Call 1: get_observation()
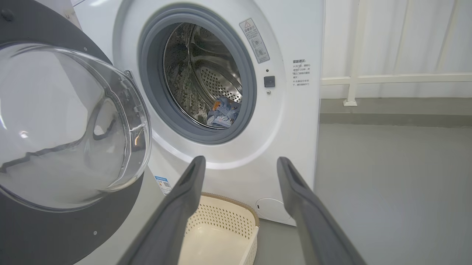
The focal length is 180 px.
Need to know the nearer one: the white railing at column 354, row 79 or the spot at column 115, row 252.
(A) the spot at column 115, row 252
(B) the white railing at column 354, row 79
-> A
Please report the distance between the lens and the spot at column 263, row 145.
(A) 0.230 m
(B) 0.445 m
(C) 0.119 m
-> B
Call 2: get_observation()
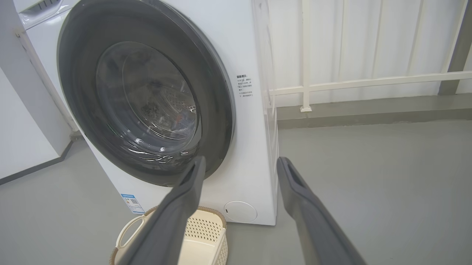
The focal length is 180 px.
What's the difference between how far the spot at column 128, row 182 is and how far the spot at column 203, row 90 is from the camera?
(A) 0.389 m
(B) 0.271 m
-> B
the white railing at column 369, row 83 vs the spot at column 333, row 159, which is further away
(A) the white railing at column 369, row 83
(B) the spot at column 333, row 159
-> A
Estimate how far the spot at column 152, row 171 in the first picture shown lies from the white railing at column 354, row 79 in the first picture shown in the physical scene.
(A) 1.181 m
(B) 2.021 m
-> A
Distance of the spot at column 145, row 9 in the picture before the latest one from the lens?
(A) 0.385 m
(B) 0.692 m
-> A
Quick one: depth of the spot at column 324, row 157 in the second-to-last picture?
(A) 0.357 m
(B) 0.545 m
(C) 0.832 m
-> C
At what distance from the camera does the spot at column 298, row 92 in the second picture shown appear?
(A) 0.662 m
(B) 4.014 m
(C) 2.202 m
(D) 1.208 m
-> D
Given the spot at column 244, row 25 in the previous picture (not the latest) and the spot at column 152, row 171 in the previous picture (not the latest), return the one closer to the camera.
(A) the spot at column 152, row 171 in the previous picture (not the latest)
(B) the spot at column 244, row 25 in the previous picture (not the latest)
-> B
